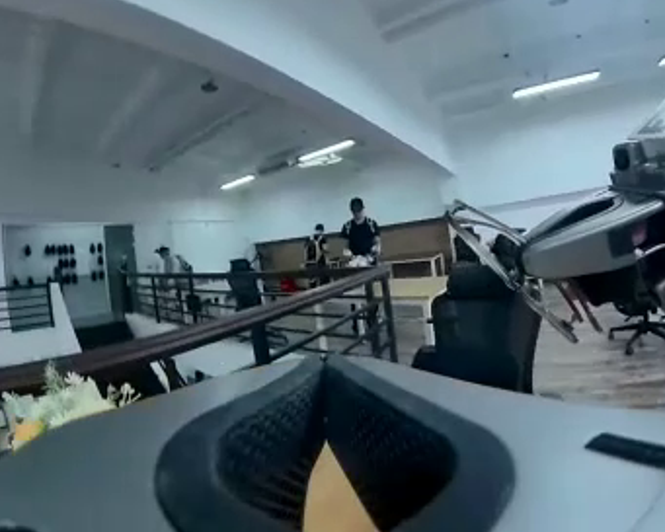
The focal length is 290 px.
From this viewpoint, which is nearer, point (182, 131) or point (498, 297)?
point (498, 297)

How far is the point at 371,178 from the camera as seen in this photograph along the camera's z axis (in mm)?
5902

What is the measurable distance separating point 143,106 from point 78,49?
1.474 m

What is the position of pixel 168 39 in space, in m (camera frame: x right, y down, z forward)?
(-0.686, -0.929, 0.896)

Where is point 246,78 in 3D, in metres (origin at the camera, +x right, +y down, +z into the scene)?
(-0.457, -0.996, 1.332)

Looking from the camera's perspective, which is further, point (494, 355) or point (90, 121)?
point (90, 121)

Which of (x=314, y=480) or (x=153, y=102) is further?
(x=153, y=102)

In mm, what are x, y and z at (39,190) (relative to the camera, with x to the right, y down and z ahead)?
(-5350, -1182, 3827)

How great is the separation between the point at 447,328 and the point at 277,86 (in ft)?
5.293

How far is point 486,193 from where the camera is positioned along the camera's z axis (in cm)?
509.1

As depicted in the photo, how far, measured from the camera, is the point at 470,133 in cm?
491.5

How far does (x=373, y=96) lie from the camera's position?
2.330 metres

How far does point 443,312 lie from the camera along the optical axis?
4.839 feet

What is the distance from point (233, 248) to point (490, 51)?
6.036 m

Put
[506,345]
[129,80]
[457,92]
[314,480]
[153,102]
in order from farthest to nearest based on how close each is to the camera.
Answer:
[457,92]
[153,102]
[129,80]
[506,345]
[314,480]

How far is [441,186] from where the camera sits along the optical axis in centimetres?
538.6

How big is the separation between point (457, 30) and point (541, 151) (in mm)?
2896

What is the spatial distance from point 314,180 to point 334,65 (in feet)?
13.222

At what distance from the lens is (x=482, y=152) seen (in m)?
4.928

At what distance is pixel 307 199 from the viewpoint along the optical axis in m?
5.952

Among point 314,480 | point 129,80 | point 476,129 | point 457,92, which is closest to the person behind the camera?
point 314,480

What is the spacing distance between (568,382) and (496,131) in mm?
4456

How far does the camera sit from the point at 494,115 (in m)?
4.639
